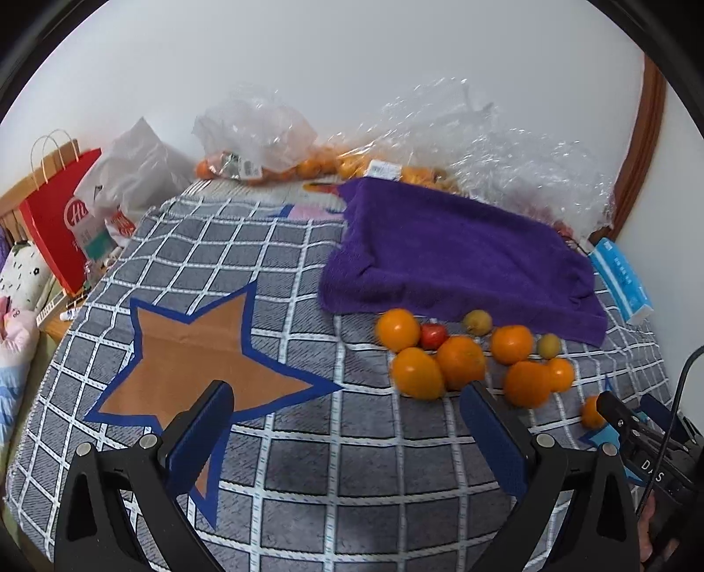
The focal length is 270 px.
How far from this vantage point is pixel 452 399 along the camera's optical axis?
0.183 metres

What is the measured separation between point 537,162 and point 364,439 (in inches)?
17.62

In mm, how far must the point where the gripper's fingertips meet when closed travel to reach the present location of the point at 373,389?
59

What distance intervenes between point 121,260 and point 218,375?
0.689 feet

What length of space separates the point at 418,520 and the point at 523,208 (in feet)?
1.523

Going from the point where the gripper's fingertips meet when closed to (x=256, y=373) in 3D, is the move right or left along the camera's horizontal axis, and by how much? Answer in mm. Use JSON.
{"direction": "left", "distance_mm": 64}

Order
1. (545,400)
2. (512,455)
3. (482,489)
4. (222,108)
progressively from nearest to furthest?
(512,455)
(482,489)
(545,400)
(222,108)

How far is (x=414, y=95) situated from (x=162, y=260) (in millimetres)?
416

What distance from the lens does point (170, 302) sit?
0.205m

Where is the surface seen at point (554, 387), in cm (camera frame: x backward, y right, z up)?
(-18.4, 18.7, -7.4)

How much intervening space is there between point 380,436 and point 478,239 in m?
0.295

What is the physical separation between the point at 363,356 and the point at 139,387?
0.173m

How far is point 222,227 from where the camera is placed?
0.289m

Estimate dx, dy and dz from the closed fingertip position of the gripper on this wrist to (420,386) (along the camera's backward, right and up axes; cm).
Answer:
(-4.0, 4.8, -1.9)

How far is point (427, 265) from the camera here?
0.279m

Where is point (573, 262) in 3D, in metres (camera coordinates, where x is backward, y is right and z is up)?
(-0.288, 0.327, 0.063)

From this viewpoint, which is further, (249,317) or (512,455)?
(249,317)

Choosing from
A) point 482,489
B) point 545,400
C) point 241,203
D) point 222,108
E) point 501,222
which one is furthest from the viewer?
point 501,222

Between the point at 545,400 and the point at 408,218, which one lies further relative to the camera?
the point at 408,218

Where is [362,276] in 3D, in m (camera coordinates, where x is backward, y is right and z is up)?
(-0.206, 0.011, 0.022)

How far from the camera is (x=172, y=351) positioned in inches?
6.92

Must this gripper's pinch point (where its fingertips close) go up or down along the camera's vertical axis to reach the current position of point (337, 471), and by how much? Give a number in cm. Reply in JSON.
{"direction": "down", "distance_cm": 6.3}

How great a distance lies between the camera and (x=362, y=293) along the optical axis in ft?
0.693

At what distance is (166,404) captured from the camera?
14.7 cm

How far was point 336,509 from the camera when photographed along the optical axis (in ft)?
0.403

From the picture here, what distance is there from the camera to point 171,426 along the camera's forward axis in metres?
0.068

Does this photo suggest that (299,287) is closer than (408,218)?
Yes
